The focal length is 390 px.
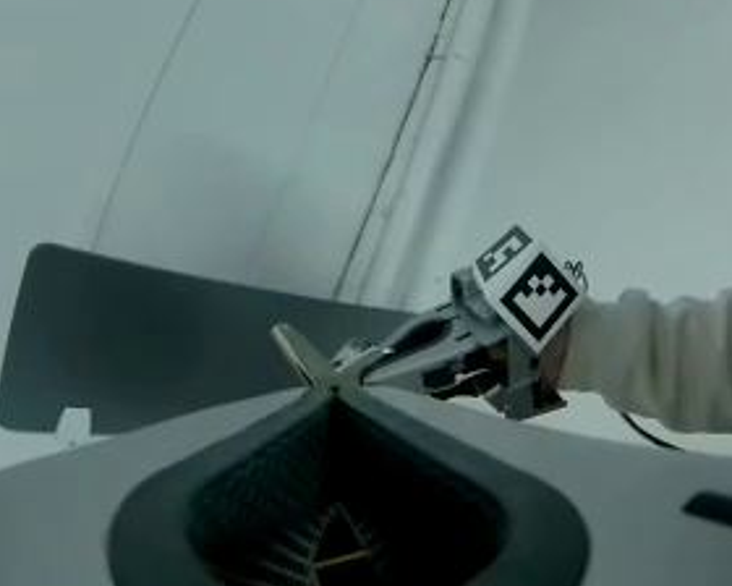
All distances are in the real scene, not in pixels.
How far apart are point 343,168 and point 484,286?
1.648 feet

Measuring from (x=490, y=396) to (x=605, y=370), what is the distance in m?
0.104

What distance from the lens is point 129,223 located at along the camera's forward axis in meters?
0.487

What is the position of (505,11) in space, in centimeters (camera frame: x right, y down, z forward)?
(41.4, -76.5, 90.0)

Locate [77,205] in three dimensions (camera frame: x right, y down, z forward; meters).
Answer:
(-0.371, -0.098, 0.424)

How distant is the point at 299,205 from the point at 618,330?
21.26 inches

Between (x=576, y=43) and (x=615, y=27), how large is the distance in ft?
0.449

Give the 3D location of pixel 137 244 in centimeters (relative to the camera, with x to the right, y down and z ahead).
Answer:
(-32.4, -5.8, 50.7)

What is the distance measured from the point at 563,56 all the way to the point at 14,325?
56.96 inches

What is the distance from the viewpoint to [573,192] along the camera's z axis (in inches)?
40.50

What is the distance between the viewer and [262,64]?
20.74 inches

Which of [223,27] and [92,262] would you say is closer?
[92,262]

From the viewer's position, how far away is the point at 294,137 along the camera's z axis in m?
0.627

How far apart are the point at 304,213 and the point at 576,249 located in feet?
2.482

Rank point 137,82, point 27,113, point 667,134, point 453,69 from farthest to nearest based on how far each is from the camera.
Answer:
point 667,134, point 453,69, point 137,82, point 27,113

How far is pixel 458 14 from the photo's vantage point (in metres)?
0.754

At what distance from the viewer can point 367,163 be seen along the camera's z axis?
78.4 cm

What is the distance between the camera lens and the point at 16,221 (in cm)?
37.7

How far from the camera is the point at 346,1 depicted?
0.582 meters

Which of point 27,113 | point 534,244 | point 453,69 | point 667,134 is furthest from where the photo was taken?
point 667,134

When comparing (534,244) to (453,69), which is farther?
(453,69)

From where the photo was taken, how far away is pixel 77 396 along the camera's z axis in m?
0.417

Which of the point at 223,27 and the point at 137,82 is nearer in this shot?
the point at 137,82
